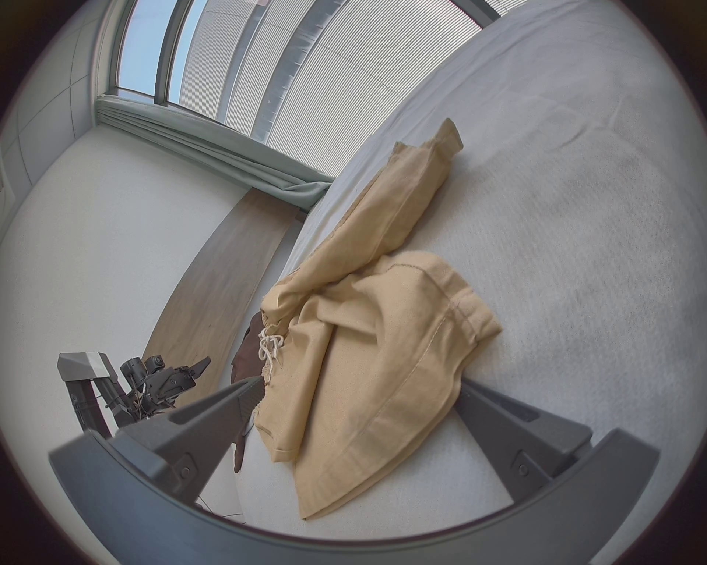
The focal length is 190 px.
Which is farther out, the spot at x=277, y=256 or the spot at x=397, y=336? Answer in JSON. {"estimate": "spot at x=277, y=256"}
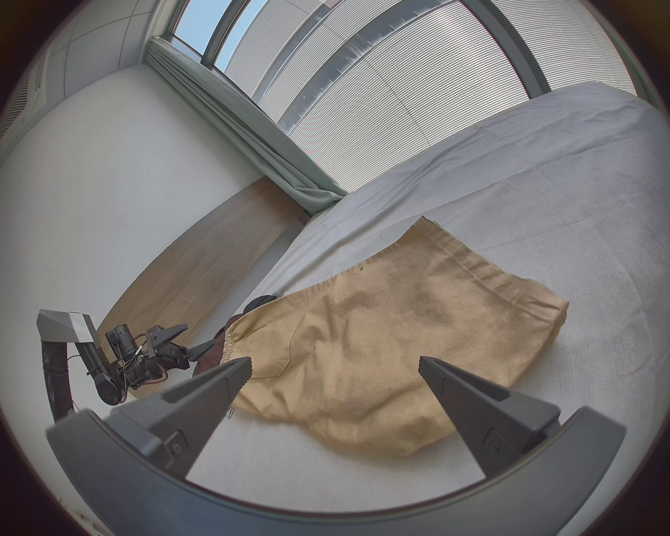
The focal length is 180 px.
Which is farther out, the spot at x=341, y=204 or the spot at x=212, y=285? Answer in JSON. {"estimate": "spot at x=341, y=204"}
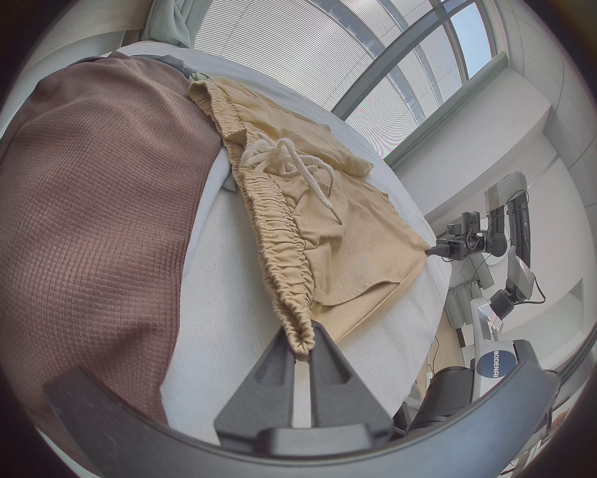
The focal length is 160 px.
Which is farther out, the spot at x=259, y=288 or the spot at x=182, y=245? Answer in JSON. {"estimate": "spot at x=259, y=288"}
